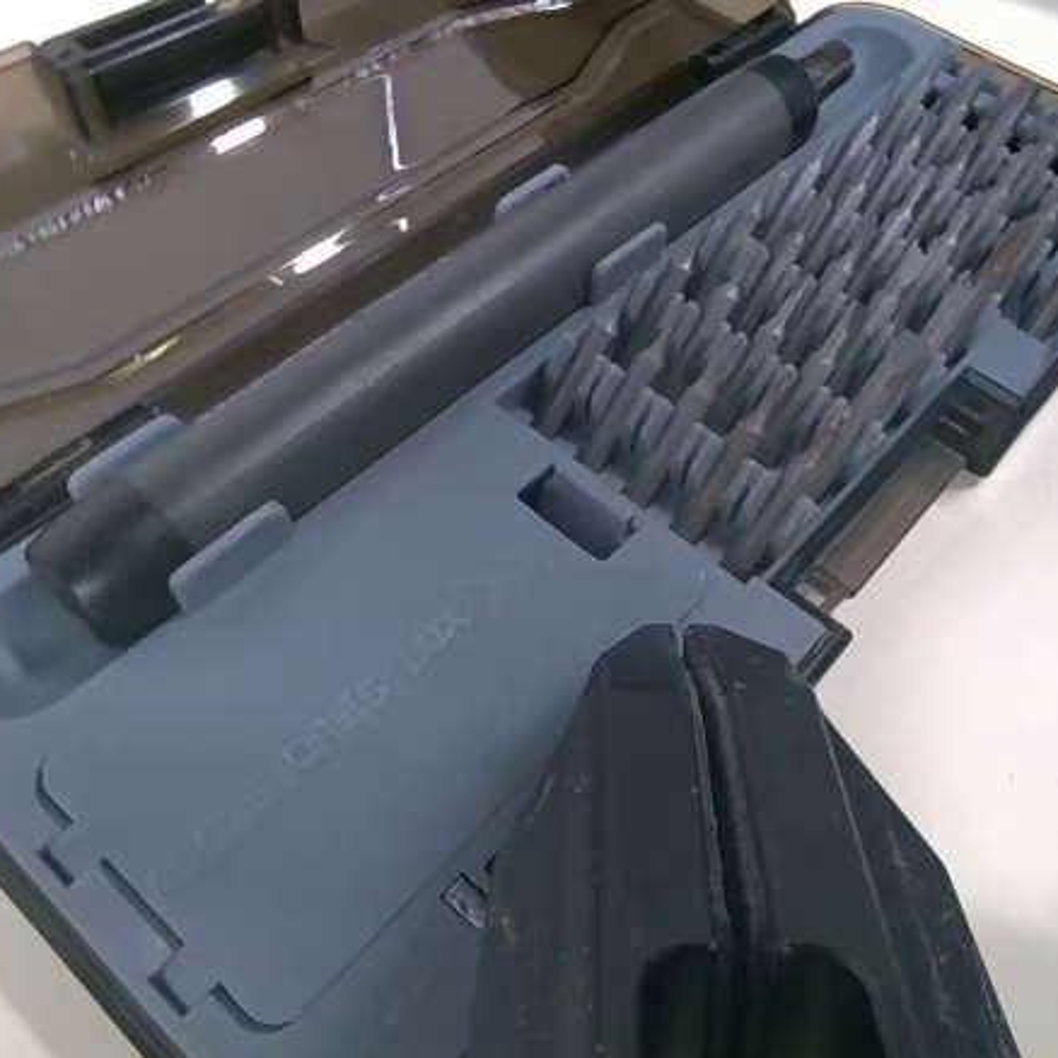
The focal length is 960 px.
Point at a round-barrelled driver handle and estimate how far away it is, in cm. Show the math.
Pixel: (436, 339)
Edges: (416, 278), (487, 373)
Apparent size = √((487 - 416)² + (373 - 278)²) = 119 px
Real size ≈ 1.6 cm
Distance = focal length × real size / apparent size = 960 × 1.6 / 119 = 12.9 cm
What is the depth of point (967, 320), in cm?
13.9
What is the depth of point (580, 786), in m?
0.071
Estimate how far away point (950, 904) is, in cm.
6.2
